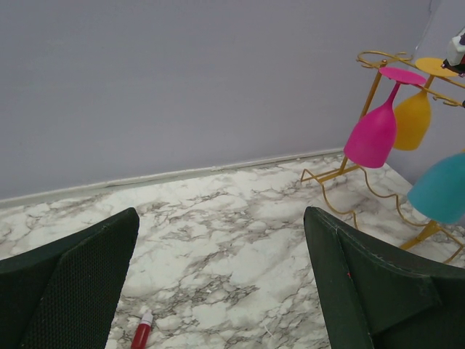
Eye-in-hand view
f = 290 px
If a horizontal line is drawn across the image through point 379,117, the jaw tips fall below it.
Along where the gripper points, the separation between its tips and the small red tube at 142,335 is 1.0 centimeters.
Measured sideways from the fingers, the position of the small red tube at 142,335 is 13.1 centimeters left.
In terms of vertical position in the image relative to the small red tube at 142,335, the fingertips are further up.
